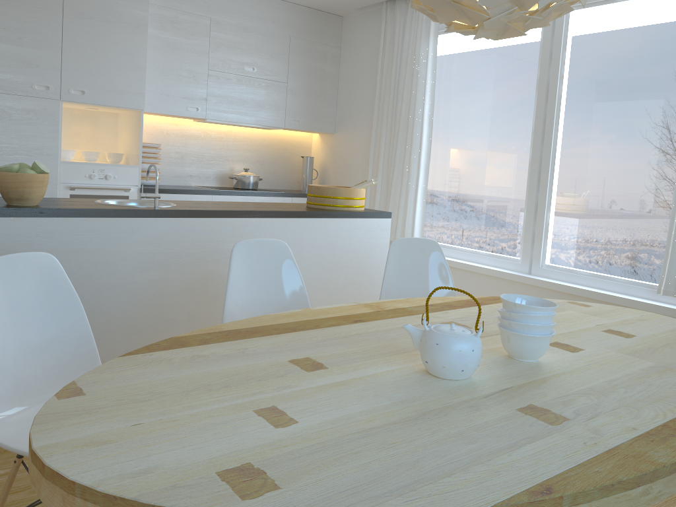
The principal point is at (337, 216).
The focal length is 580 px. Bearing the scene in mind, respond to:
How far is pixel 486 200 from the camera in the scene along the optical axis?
178 inches

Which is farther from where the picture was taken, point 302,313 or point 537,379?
point 302,313

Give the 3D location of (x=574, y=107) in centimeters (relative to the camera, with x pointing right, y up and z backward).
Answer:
(160, 74, -395)

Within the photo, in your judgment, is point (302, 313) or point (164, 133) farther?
point (164, 133)

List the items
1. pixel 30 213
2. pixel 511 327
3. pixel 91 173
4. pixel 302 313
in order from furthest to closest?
1. pixel 91 173
2. pixel 30 213
3. pixel 302 313
4. pixel 511 327

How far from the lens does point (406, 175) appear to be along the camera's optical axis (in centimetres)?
494

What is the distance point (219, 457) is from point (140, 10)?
4164 mm

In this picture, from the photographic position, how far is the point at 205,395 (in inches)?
46.8

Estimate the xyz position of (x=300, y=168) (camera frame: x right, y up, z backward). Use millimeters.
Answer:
(-392, 510, -6134)

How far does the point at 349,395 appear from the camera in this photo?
1239 millimetres

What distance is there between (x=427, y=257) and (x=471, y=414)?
164cm

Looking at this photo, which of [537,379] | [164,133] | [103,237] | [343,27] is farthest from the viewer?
[343,27]

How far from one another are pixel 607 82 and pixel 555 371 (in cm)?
286

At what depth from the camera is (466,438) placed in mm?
1074

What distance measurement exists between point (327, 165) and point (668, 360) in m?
4.54

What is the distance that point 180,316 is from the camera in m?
2.92

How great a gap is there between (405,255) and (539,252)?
1.74m

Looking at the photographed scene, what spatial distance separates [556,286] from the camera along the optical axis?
3.89 meters

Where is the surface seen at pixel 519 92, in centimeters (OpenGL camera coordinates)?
(133, 91, -428)

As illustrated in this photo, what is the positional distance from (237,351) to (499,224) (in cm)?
331

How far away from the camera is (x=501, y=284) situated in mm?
4295

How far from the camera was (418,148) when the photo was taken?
490cm

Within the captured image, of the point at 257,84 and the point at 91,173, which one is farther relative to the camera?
the point at 257,84
